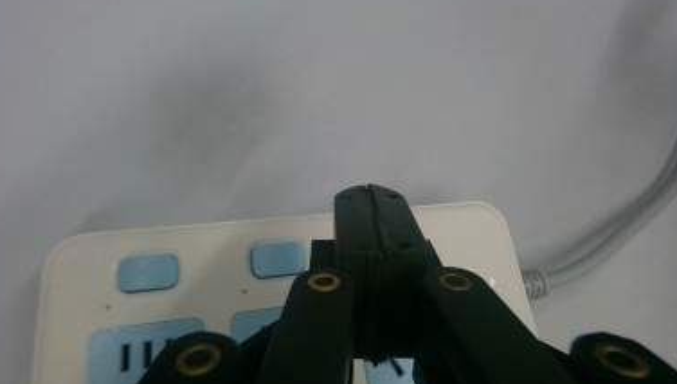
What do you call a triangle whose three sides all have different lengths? It is called a scalene triangle.
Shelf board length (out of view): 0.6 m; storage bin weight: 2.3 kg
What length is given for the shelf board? 0.6 m
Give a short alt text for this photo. Black gripper over a white power strip
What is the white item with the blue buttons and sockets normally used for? Powering several electrical devices
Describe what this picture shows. A closed black gripper reaches over a white power strip with blue buttons and sockets, which lies on a pale surface with a cord coming out of its right side.
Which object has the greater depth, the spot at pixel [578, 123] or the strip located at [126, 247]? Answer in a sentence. The spot at pixel [578, 123] is the farther one.
